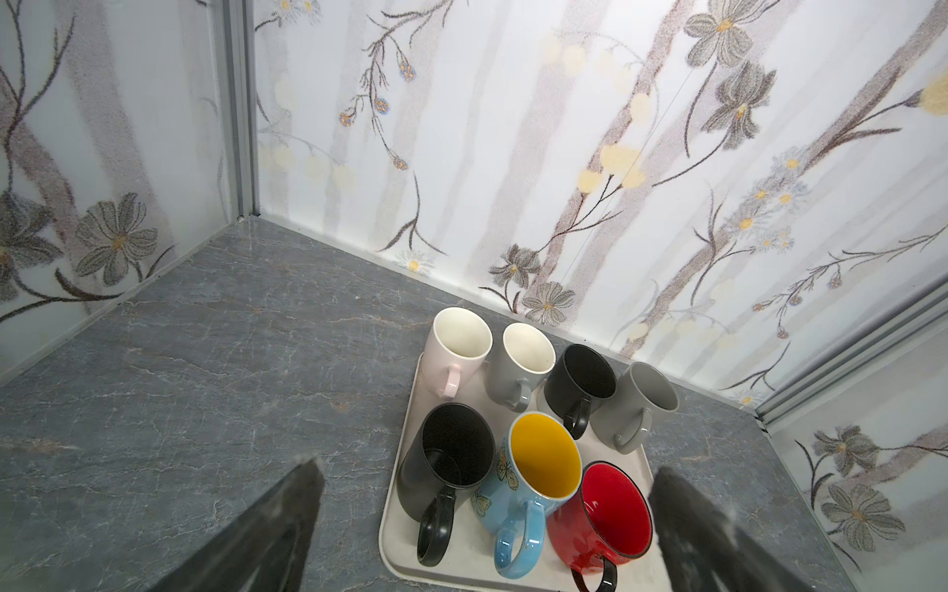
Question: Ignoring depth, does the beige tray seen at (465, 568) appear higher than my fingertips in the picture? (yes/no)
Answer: No.

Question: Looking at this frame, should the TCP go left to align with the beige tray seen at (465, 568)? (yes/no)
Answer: Yes.

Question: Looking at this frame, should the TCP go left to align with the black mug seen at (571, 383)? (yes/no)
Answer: No.

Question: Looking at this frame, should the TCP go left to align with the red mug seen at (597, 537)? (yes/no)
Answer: No.

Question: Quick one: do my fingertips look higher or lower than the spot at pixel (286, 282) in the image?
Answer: Lower.

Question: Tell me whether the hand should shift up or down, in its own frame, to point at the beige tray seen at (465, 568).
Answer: Down.

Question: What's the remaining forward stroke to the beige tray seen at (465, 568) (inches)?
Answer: 5 inches.

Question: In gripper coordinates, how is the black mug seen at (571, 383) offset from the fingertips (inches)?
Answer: Right by 5 inches, down by 8 inches, forward by 11 inches.

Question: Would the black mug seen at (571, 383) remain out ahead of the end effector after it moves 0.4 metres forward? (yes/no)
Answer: No.

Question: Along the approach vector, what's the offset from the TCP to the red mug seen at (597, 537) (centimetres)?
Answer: 12 centimetres.

